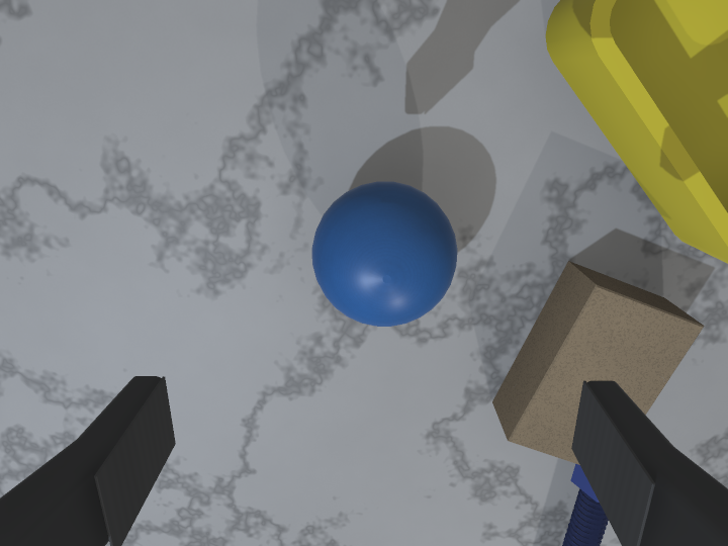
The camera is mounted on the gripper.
Q: Can you tell me whether the spot at [719, 290] or the ball at [384, 254] is closer to the camera?
A: the ball at [384, 254]
Q: Can you tell me whether the spot at [170, 358] or the spot at [254, 54] is closer to the camera?
A: the spot at [254, 54]
Q: Can you tell me whether the spot at [286, 374] or the box at [589, 347] is closer to the camera?
A: the box at [589, 347]
Q: From where this photo was taken, how far away is the spot at [408, 86]?
A: 9.9 inches
Q: If you measured straight from the ball at [384, 254] to the box at [589, 347] with a ruler, what would you get?
A: 4.7 inches
